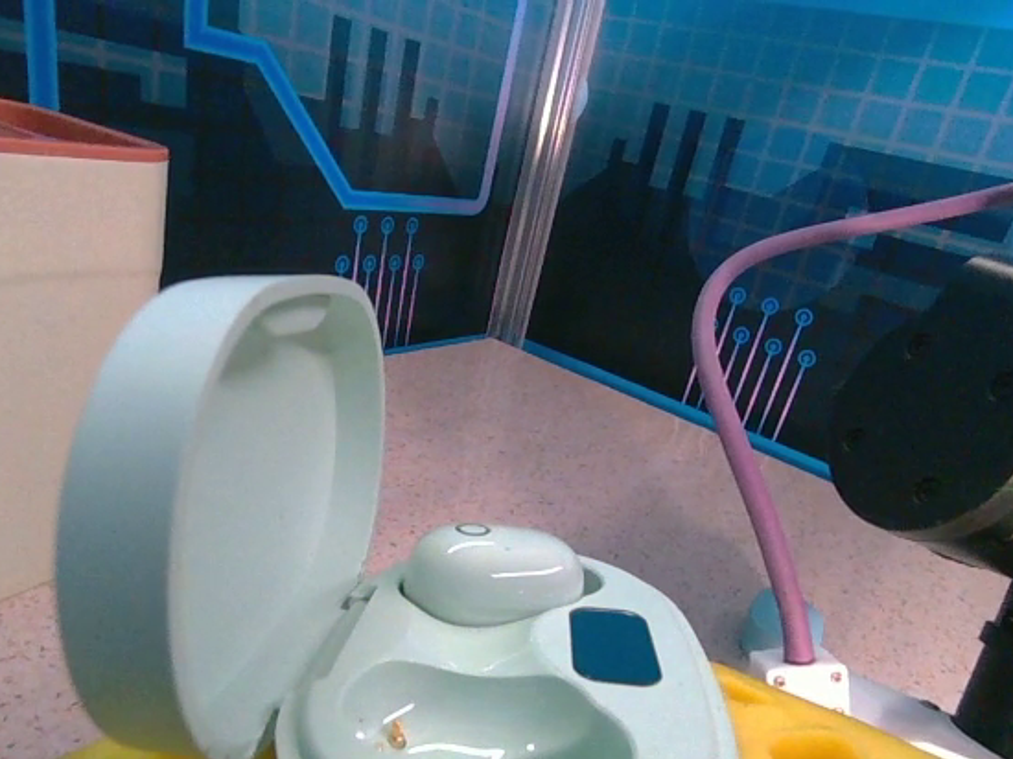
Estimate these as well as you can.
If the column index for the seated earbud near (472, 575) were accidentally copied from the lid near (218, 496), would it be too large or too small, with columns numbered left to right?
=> too small
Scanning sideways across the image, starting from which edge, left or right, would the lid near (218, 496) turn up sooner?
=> left
